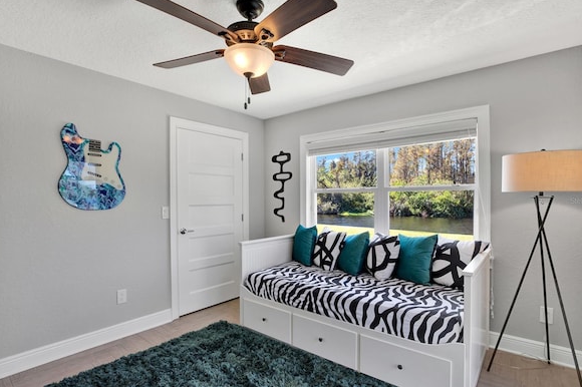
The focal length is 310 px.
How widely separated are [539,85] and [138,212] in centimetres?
344

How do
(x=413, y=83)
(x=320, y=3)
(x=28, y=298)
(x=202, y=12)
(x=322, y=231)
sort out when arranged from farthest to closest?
(x=322, y=231)
(x=413, y=83)
(x=28, y=298)
(x=202, y=12)
(x=320, y=3)

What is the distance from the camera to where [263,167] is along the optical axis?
4.17m

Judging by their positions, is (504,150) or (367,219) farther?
(367,219)

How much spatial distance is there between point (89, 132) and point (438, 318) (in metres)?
2.91

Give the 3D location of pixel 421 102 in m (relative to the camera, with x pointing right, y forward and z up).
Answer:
(1.20, 2.91, 0.83)

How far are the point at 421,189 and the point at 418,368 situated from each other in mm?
1604

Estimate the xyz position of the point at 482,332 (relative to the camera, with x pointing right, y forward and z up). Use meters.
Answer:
(1.30, 2.14, -0.95)

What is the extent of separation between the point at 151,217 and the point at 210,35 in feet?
5.78

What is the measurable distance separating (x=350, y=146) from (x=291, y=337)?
1.97 m

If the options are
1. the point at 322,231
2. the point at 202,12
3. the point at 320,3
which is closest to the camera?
the point at 320,3

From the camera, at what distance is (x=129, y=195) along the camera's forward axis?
282cm

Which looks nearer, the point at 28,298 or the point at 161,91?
the point at 28,298

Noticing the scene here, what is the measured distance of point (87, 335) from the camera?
8.21 ft

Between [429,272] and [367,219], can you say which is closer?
[429,272]

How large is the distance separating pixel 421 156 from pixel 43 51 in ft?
10.5

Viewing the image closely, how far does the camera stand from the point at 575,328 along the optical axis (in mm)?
2211

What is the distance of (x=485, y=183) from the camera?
255 centimetres

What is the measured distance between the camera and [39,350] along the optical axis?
225 cm

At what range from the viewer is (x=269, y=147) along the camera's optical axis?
13.6 feet

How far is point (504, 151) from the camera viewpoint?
2.49 m

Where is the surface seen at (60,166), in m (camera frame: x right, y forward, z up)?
(-1.79, 2.40, 0.21)

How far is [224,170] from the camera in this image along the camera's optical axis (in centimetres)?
365
